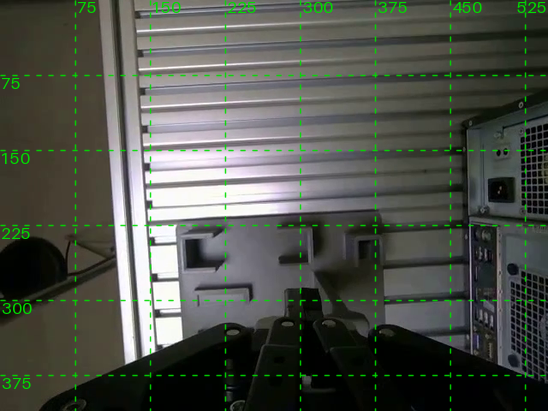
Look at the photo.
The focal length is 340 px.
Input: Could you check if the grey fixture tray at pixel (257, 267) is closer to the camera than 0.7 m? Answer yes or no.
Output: yes
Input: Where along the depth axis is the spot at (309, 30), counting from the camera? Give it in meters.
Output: approximately 0.351 m
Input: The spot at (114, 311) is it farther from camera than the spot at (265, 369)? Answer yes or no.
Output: yes
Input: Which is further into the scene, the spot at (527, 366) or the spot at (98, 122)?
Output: the spot at (98, 122)
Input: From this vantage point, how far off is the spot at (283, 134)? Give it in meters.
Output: approximately 0.357 m
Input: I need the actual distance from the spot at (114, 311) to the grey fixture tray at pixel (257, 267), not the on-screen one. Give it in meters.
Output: approximately 0.984 m
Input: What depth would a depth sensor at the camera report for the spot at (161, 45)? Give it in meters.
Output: approximately 0.353 m
